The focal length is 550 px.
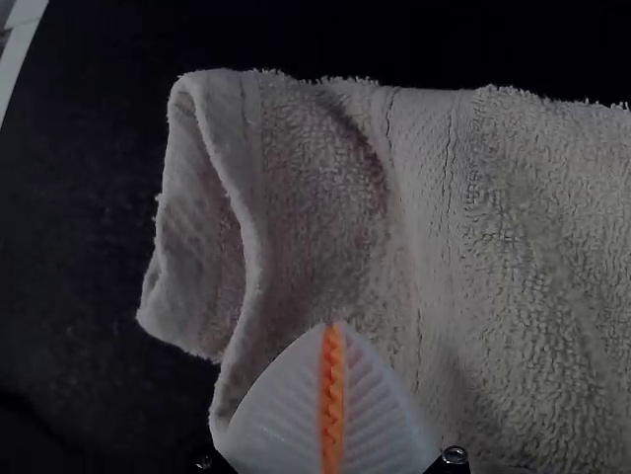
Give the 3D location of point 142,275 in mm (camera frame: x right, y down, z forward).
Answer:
(-84, 13, 243)

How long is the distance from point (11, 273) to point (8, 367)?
7.2cm

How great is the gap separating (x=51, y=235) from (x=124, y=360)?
0.358 ft

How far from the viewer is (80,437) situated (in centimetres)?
26.8

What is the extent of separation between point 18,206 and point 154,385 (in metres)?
0.202

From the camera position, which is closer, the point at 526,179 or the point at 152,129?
the point at 526,179

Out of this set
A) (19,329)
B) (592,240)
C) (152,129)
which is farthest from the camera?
(19,329)

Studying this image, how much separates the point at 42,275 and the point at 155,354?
0.416 ft

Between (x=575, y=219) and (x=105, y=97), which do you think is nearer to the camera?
(x=575, y=219)

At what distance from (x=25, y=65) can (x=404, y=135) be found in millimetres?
372

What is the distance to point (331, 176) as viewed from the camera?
0.534 feet

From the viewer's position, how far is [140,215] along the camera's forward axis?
0.249m

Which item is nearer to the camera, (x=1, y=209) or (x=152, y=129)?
(x=152, y=129)

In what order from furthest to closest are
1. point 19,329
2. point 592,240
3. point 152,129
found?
point 19,329 → point 152,129 → point 592,240

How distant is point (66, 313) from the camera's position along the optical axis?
0.282 meters

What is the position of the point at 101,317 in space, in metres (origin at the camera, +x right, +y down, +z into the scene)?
(-0.115, 0.037, 0.261)

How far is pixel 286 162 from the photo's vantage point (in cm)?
16.3

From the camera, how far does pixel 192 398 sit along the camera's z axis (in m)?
0.218

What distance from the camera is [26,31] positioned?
442 millimetres

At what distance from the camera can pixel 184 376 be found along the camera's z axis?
0.222 m

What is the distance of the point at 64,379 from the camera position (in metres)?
0.281

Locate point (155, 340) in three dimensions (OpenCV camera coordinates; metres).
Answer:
(-0.076, 0.042, 0.235)

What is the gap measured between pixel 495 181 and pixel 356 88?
5.7 cm
